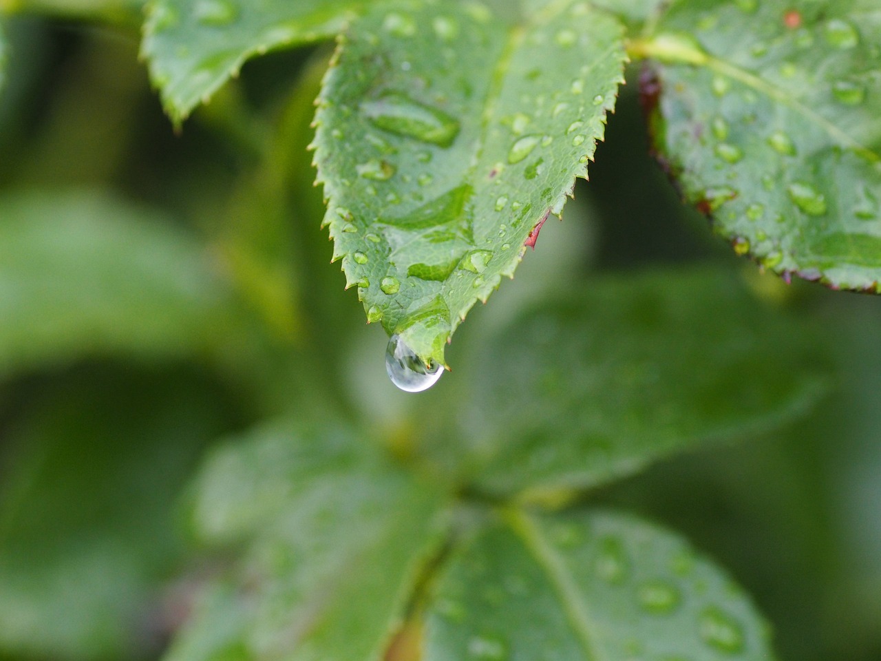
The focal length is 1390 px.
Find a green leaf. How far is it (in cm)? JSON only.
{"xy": [631, 380], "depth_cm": 12.3}
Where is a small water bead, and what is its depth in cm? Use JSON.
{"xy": [409, 368], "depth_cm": 9.1}
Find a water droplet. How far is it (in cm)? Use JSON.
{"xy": [411, 119], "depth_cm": 9.9}
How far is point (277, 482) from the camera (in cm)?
12.7
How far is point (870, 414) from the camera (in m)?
0.154
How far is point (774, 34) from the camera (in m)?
0.101
